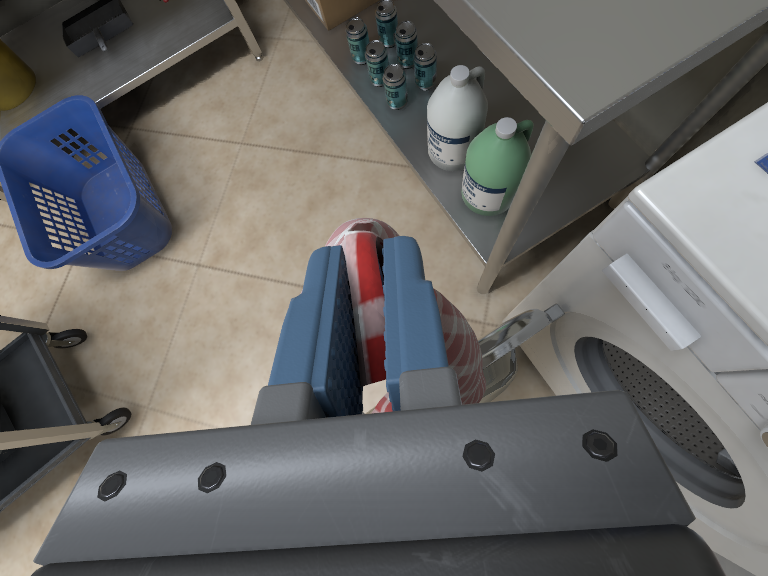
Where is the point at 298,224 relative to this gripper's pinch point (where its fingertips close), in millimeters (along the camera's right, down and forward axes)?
(-305, -229, 1260)

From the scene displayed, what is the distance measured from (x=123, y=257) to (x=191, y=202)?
30.9 cm

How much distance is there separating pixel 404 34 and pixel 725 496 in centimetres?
128.6

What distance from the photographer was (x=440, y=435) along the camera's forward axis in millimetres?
62

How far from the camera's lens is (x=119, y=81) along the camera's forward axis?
4.615ft

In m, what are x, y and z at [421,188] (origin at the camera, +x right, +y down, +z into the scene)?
(0.133, -0.353, 1.367)

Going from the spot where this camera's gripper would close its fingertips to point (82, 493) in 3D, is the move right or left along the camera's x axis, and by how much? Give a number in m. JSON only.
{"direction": "left", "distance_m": 0.047}

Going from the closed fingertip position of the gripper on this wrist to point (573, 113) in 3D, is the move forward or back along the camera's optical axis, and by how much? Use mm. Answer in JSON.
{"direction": "forward", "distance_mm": 245}

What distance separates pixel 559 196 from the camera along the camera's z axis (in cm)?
105.5

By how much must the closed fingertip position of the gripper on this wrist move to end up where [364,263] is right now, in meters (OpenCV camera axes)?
(-0.002, -0.006, -0.019)

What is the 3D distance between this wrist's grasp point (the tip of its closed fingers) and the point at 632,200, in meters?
0.399

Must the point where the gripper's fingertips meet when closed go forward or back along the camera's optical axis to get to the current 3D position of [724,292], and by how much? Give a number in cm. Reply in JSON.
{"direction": "forward", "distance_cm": 24.1}

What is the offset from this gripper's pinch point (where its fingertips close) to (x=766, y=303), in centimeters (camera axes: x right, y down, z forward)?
(35.7, 1.5, 22.5)

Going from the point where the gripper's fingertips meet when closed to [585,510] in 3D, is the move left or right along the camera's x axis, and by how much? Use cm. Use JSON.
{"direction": "right", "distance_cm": 3.1}

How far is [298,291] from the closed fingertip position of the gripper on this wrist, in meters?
1.230

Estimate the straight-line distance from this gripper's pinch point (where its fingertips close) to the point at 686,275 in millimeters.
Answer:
417

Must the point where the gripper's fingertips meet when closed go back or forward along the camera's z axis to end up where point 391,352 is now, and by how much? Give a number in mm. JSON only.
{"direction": "back", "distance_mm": 46}

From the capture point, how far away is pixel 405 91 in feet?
3.706

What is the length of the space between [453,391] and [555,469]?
0.022 m

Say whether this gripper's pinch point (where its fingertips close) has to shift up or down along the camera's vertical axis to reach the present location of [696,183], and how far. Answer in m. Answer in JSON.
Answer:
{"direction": "up", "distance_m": 0.106}
